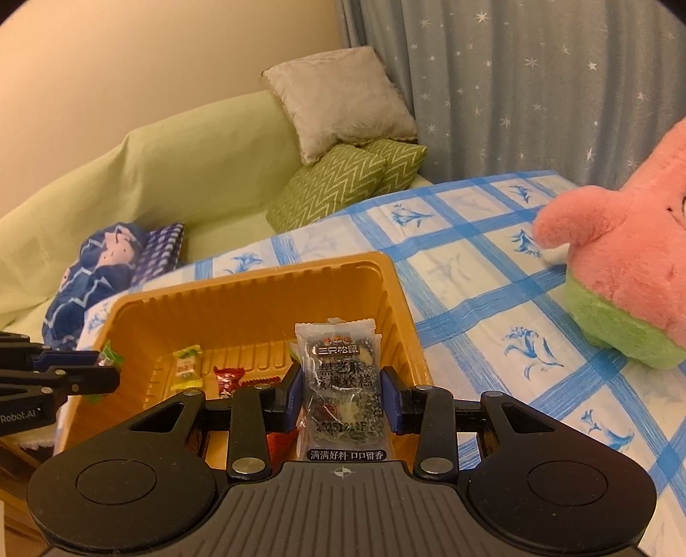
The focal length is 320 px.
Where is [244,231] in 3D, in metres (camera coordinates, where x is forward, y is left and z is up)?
(1.095, 0.349, 0.233)

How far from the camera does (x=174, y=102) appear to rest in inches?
39.93

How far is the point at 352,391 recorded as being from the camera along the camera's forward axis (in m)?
0.132

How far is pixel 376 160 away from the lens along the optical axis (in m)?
0.794

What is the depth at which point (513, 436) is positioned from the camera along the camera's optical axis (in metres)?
0.063

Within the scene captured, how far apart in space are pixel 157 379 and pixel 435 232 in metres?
0.361

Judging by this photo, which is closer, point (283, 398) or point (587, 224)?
point (283, 398)

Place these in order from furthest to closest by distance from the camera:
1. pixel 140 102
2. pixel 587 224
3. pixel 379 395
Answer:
pixel 140 102 > pixel 587 224 > pixel 379 395

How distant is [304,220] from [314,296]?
0.664 meters

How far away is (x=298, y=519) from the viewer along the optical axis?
4.3 centimetres

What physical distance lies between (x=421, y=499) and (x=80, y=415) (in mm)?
266

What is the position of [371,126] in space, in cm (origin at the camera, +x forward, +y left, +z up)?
(95.3, -9.7, 56.2)

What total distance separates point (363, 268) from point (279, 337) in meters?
0.102

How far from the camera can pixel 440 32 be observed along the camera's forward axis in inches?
26.70

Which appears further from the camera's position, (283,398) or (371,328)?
(371,328)

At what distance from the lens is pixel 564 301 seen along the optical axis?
278 mm

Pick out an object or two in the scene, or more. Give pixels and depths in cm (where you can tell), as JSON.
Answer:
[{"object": "tray", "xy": [240, 300], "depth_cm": 27.3}, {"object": "clear black-sesame snack packet", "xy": [341, 386]}]

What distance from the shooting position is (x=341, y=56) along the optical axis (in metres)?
0.928
